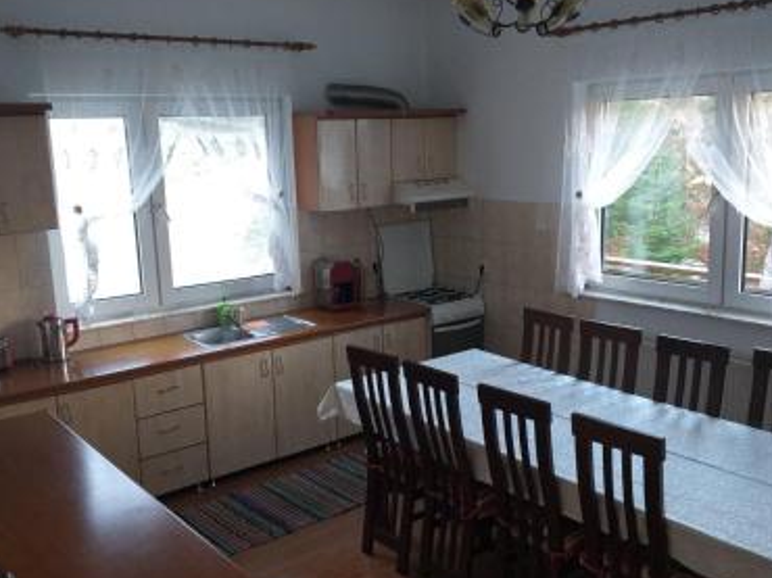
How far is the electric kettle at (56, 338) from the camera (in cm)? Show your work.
Endpoints: (58, 315), (58, 363)
True span ≈ 23.3 cm
Span in pixels = 363 − 315 = 48 px
Focal length ≈ 780 px
Depth = focal length × true span ÷ span in pixels = 780 × 23.3 ÷ 48 = 378.6 cm
